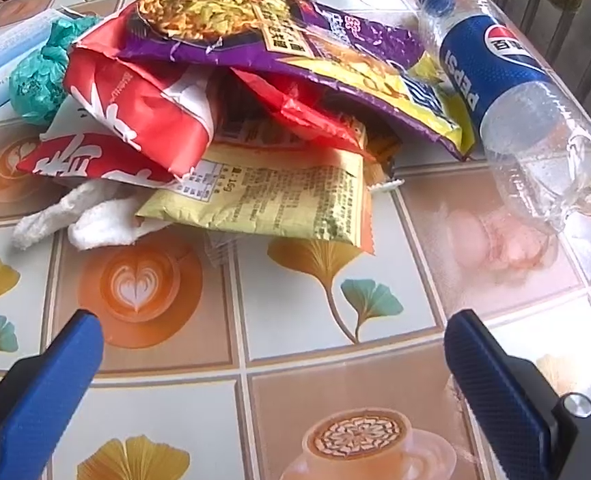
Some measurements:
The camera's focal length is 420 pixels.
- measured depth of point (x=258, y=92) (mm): 161
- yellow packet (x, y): (x=274, y=198)
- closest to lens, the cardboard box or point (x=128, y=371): Not in view
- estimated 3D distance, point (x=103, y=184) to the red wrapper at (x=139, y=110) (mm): 42
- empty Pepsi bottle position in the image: (x=507, y=95)
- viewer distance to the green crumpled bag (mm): 230
